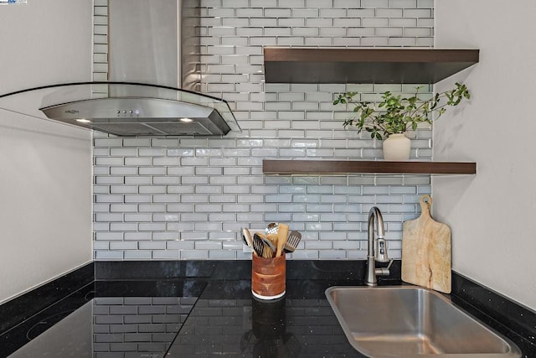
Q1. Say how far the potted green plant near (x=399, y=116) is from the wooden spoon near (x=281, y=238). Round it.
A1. 73 cm

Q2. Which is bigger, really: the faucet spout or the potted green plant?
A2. The potted green plant

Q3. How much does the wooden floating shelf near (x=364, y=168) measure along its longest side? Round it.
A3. 84 cm

